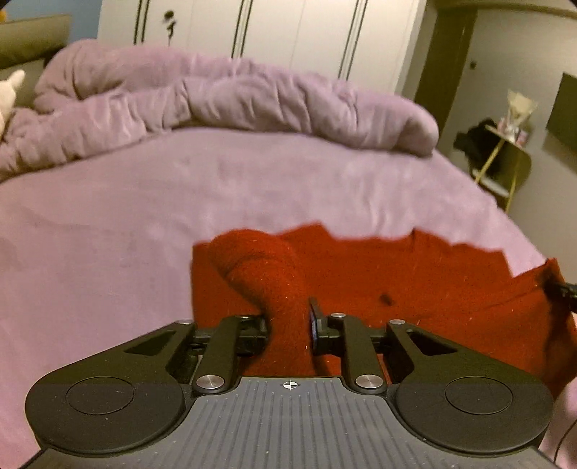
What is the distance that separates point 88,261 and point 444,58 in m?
3.906

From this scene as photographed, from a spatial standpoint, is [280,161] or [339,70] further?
[339,70]

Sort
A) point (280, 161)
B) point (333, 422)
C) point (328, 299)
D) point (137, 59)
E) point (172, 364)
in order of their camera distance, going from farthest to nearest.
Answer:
point (137, 59) → point (280, 161) → point (328, 299) → point (172, 364) → point (333, 422)

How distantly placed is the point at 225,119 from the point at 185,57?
370 mm

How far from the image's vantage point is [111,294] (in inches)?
9.58

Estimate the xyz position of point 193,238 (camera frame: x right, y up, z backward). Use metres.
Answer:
(-0.126, 0.000, -0.341)

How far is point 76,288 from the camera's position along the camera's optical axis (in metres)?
0.233

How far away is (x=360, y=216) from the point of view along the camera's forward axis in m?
0.454

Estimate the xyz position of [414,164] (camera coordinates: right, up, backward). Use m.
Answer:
(0.397, 0.235, -0.767)

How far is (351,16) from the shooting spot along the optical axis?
1.421 meters

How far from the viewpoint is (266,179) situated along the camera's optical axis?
506 millimetres

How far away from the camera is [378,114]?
29.15 inches

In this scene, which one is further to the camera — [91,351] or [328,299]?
[328,299]

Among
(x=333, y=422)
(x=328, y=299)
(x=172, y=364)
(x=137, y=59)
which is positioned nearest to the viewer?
(x=333, y=422)

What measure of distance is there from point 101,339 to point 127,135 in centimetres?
53.6

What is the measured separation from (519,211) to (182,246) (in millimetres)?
2394

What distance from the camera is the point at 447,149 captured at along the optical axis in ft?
8.430

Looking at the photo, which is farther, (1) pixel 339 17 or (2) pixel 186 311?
(1) pixel 339 17

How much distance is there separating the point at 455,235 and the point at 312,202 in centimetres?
29.8

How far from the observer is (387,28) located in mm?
1466

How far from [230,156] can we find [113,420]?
583 mm

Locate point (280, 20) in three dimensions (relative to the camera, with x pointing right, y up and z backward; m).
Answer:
(-0.061, 1.541, -1.445)

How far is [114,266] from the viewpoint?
0.896 ft
